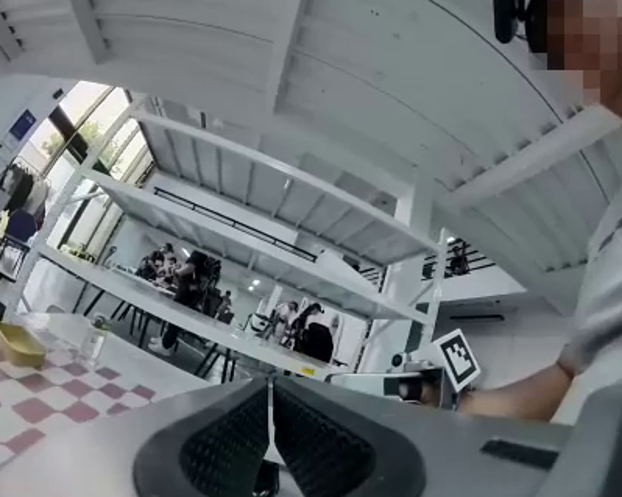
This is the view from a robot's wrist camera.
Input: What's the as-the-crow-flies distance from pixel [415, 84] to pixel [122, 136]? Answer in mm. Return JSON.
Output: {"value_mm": 6943}
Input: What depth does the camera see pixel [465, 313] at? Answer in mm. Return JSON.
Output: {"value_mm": 4523}
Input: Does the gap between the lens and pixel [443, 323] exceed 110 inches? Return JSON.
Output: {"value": true}
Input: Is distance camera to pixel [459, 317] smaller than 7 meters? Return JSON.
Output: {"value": true}
